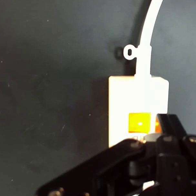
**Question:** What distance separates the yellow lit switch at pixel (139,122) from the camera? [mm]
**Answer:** About 207 millimeters

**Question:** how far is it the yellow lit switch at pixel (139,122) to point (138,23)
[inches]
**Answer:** About 3.8 inches

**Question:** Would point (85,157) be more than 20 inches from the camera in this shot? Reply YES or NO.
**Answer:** NO

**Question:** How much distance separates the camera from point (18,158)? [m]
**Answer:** About 0.251 meters

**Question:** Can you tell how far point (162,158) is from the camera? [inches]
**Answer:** About 3.9 inches

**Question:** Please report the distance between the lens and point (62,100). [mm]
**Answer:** About 242 millimeters

